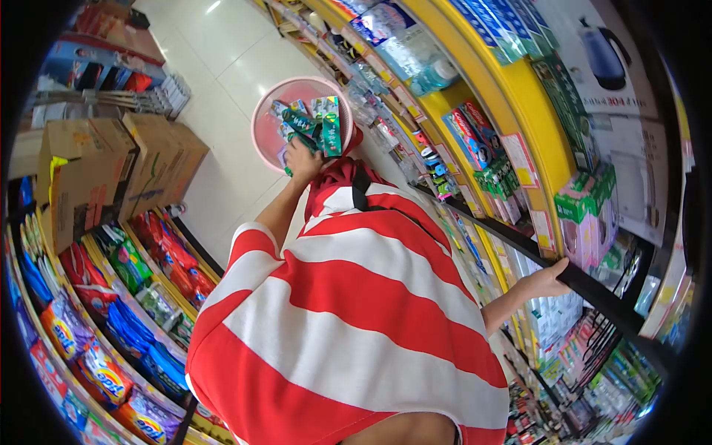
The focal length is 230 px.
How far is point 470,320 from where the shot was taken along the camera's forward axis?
23.1 cm

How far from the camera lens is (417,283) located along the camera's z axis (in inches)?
8.66

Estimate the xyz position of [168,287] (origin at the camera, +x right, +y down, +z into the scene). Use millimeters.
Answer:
(-980, 336, 867)

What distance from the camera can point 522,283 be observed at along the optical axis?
0.320 m

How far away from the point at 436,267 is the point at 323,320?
0.579ft

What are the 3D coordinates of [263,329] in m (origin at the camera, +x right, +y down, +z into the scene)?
(-0.058, 0.067, 0.126)

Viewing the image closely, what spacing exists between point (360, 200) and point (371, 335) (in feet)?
0.777

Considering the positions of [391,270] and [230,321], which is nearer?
[230,321]

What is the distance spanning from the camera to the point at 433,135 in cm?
50.7

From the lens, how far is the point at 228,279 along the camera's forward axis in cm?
17.8

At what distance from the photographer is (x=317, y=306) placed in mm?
164

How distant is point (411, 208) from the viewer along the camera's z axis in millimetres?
378

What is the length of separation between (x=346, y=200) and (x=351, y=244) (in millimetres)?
152

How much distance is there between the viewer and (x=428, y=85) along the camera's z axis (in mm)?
380

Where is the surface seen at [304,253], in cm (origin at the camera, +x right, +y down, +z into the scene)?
(-5.0, 2.9, 22.4)

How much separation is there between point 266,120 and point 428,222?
2.094 ft

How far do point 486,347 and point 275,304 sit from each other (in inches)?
9.70

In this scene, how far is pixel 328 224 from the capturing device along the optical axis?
11.03 inches

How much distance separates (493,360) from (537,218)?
0.241 meters
